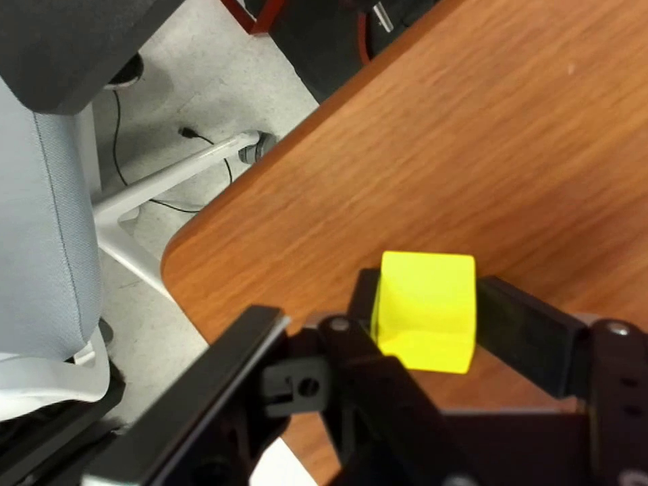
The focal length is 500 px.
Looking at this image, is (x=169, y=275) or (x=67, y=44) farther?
(x=67, y=44)

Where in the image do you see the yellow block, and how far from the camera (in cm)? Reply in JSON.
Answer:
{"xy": [426, 314], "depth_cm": 14.1}

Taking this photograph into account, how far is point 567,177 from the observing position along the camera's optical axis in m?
0.14

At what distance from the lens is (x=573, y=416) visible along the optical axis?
0.08 meters

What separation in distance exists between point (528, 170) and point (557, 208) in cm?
1.5

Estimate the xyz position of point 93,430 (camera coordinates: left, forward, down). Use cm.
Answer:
(52.1, 115.2, 42.5)

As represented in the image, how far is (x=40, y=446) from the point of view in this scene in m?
0.90

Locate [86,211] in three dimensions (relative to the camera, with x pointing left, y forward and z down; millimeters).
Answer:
(272, 584, -36)

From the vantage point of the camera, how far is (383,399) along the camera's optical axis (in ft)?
0.29

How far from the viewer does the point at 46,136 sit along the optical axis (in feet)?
1.82

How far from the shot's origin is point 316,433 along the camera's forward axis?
0.612 ft

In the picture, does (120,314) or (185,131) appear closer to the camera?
(185,131)

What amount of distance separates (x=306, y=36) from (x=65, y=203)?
1.389ft

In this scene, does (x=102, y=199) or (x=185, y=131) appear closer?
(x=102, y=199)

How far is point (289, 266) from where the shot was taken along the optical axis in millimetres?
176

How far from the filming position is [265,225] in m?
0.17

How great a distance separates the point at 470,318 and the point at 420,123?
62 mm

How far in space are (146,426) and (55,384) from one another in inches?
21.28
